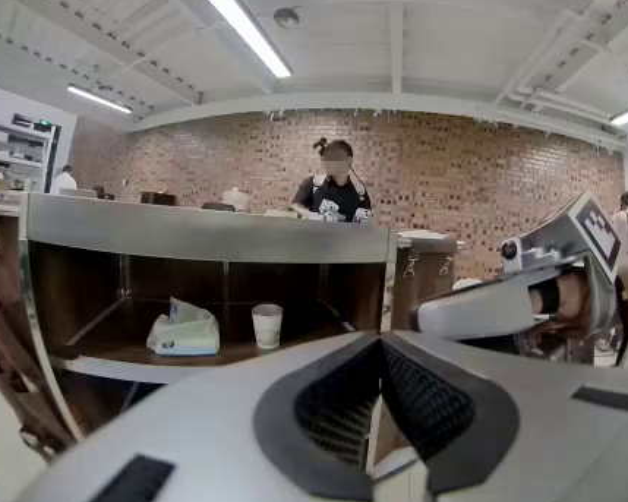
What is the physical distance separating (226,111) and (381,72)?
2078mm

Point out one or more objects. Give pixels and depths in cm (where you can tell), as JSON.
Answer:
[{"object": "person", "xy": [334, 185]}, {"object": "tissue pack", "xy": [183, 331], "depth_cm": 44.7}]

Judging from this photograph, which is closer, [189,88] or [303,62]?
[303,62]

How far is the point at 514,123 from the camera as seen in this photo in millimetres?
1475

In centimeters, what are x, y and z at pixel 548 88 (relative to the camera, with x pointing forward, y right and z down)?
(97.6, 211.6, -150.7)

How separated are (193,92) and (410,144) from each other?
3.17m

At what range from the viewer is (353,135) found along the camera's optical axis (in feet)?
7.22

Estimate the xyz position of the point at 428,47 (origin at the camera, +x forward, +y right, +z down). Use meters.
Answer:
(1.289, 0.921, -1.810)

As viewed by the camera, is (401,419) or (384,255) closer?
(401,419)

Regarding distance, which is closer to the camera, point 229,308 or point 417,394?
point 417,394

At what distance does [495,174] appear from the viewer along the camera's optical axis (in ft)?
5.47

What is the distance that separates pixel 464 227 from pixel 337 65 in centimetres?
221.5

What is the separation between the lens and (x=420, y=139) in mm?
1947

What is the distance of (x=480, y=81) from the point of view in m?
1.43

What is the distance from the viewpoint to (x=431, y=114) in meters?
1.87

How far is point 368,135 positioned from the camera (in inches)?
84.60

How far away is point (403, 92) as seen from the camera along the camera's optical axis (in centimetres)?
193.1

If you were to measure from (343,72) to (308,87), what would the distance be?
500mm
